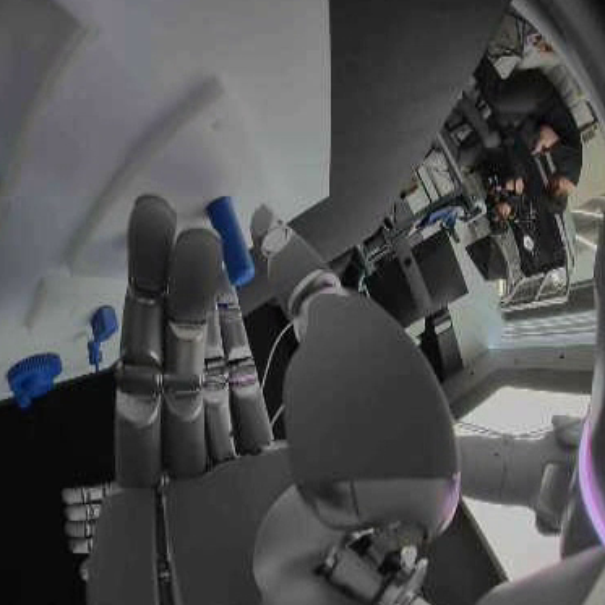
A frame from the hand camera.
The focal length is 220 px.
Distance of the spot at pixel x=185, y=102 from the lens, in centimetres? The spot at pixel x=185, y=102 has a depth from the camera of 6.2 cm.
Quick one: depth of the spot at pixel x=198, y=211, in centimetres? From the lens, the spot at pixel x=198, y=211 is about 11.9 cm away.
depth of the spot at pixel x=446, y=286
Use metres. In camera coordinates, the spot at pixel x=446, y=286 has a depth of 0.980 m.
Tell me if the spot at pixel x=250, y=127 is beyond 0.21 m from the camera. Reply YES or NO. NO
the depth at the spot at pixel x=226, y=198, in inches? The spot at pixel x=226, y=198 has a depth from the camera of 4.6 in.
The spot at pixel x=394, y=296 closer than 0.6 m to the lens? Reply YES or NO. NO
